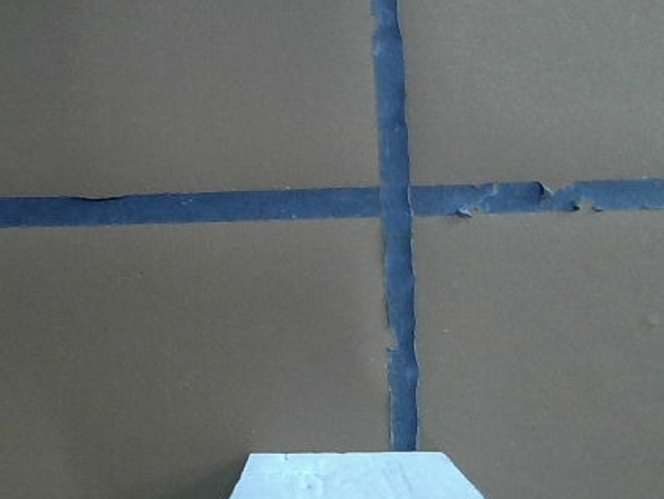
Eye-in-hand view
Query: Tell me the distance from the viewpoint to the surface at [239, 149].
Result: Estimated at 23.5 cm.
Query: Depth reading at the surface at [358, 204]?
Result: It's 23.5 cm away.
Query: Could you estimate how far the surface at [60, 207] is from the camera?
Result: The camera is 23.0 cm from the surface at [60, 207].
